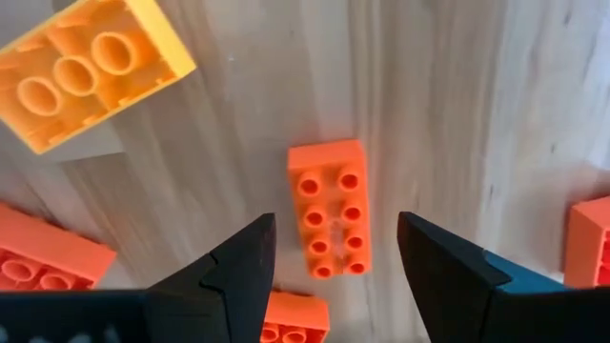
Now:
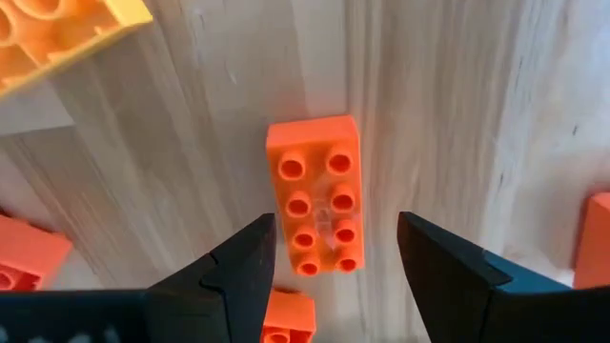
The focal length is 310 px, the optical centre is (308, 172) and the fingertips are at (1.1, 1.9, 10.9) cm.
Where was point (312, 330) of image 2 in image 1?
[326, 329]
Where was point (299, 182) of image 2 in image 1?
[315, 198]
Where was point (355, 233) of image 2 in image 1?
[364, 241]
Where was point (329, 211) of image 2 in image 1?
[340, 222]
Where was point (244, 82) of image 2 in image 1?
[267, 114]
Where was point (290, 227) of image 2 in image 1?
[307, 236]
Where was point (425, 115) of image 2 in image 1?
[421, 139]
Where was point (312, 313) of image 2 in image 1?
[325, 314]
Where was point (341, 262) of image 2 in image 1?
[352, 266]
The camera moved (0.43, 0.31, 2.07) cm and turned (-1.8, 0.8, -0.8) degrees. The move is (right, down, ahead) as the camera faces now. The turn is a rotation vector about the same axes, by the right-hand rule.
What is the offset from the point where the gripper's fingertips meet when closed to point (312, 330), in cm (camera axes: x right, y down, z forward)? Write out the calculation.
Match in image 1: (326, 329)
Lens distortion: small
With the camera's turn undone = (326, 329) rotated by (1.8, -0.8, 0.8) degrees = (319, 317)
Parallax in y = 317 - 330 = -13 px
Pixels from centre = 317 - 172 = 145 px
Depth = (focal length * move down - pixels from centre * move ahead) / parallax = (310 * 0.31 - 145 * 2.07) / (-13) = (96.1 - 300.15) / (-13) = -204.05 / (-13) = 15.7 cm
Right of the camera = (x - centre x) * depth / focal length = (312 - 308) * 15.7 / 310 = 0.2 cm
Down from the camera = (y - centre y) * depth / focal length = (330 - 172) * 15.7 / 310 = 8.0 cm
From the fingertips = (right, down, depth) - fingertips = (0.2, 8.0, 15.7) - (1.1, 1.9, 10.9) = (-0.9, 6.1, 4.8) cm
Between the fingers? no
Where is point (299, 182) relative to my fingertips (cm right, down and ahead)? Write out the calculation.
Match in image 1: (315, 198)
Lens distortion: small
With the camera's turn undone = (315, 198) rotated by (1.8, -0.8, 0.8) degrees = (310, 188)
Parallax in x = 310 - 299 = 11 px
Pixels from centre = 310 - 308 = 2 px
Depth = (focal length * move right - pixels from centre * move ahead) / parallax = (310 * 0.43 - 2 * 2.07) / 11 = (133.3 - 4.14) / 11 = 129.16 / 11 = 11.7 cm
Right of the camera = (x - centre x) * depth / focal length = (299 - 308) * 11.7 / 310 = -0.3 cm
Down from the camera = (y - centre y) * depth / focal length = (182 - 172) * 11.7 / 310 = 0.4 cm
From the fingertips = (right, down, depth) - fingertips = (-0.3, 0.4, 11.7) - (1.1, 1.9, 10.9) = (-1.4, -1.5, 0.8) cm
Between the fingers? maybe
